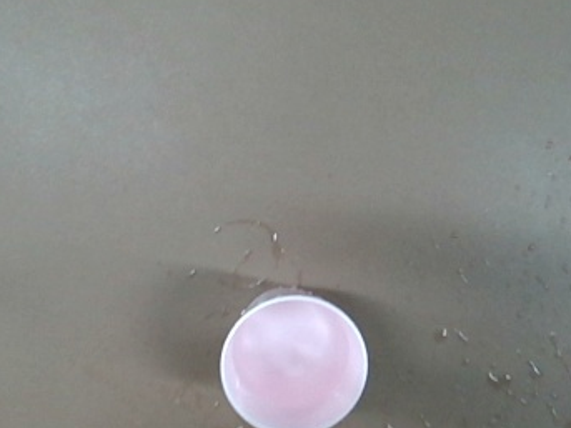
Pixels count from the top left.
estimated 3D distance, the surface at (430, 357) to the surface at (225, 405): 5 inches.
point-to-point distance the surface at (258, 89)–the surface at (197, 160): 2 inches.
the surface at (470, 267) z-depth: 17 inches.
camera depth of the surface at (225, 405): 16 inches.
measured depth of the surface at (148, 22): 16 inches.
